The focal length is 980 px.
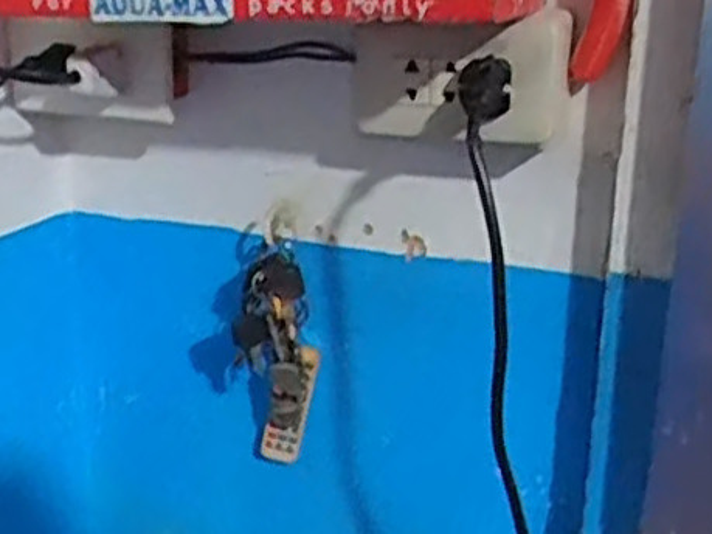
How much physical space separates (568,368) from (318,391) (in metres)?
0.194

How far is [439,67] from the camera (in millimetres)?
580

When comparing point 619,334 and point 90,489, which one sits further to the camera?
point 90,489

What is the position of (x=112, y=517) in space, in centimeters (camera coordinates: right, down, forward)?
(-20.9, 21.5, 83.4)

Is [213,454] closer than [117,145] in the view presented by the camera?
No

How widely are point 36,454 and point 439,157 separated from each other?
44.7 cm

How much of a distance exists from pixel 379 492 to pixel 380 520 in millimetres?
25

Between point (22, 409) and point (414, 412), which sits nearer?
point (414, 412)

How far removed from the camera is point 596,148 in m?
0.621

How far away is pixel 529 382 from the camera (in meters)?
0.667

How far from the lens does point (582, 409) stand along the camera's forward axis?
651 mm

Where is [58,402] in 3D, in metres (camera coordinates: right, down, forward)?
(-0.248, 0.113, 0.808)

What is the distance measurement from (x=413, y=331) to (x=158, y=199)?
0.705 ft

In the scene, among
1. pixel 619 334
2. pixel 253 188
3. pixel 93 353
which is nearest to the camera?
pixel 619 334

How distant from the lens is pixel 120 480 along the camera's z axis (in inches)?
32.48

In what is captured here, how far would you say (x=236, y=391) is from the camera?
30.28 inches

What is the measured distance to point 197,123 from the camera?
702 mm

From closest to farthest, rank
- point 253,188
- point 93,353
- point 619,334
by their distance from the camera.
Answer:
point 619,334
point 253,188
point 93,353

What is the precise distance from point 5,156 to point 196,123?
146 mm

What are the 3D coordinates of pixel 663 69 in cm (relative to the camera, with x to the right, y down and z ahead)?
(17.6, -11.4, 56.8)

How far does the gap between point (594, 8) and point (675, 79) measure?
6.8 cm

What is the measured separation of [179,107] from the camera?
0.701m

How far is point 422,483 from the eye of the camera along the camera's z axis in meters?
0.731
